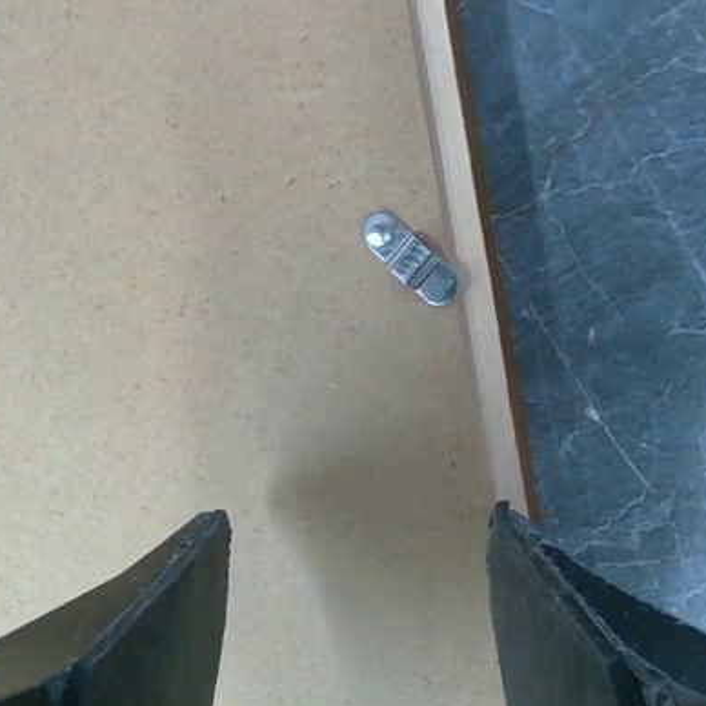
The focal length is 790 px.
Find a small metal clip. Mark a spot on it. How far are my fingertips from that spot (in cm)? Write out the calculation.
Where the fingertips would meet: pixel (356, 528), depth ≈ 15.0 cm
Small metal clip: pixel (404, 253), depth ≈ 16.7 cm
Ahead = object depth − fingertip depth = 16.7 − 15.0 = 1.7 cm
Right of the fingertips ≈ 1.0 cm
Down from the fingertips ≈ -5.6 cm
Total distance = √(ahead² + right² + down²) = √(1.7² + 1.0² + (-5.6)²) = 5.9 cm
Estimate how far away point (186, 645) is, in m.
0.111
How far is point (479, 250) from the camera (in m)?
0.163
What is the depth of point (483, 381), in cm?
16.8
